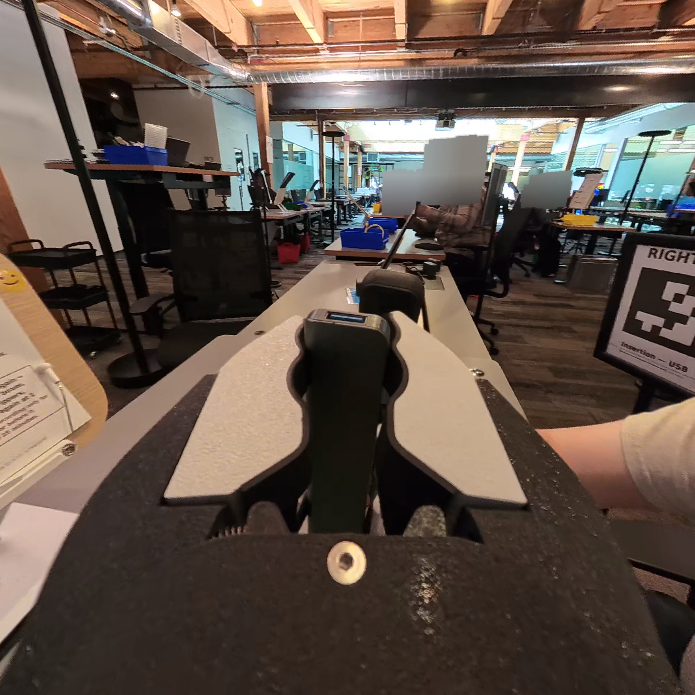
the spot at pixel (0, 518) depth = 0.37 m
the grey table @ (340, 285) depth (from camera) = 1.50 m
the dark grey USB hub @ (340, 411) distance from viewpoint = 0.12 m
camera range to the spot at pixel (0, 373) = 0.30 m
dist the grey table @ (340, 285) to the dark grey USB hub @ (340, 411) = 1.42 m
